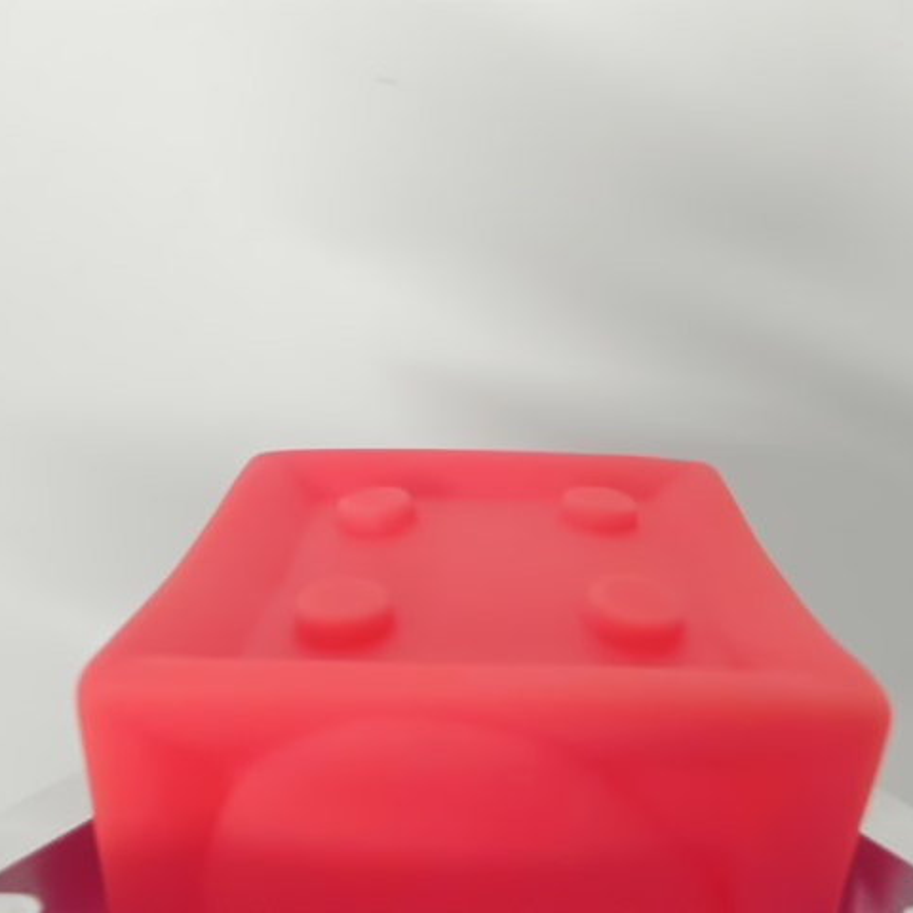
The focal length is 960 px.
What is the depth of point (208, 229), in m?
0.175
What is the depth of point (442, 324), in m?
0.180
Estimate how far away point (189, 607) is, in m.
0.076
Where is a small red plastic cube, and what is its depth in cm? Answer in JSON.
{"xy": [428, 679], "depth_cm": 6.7}
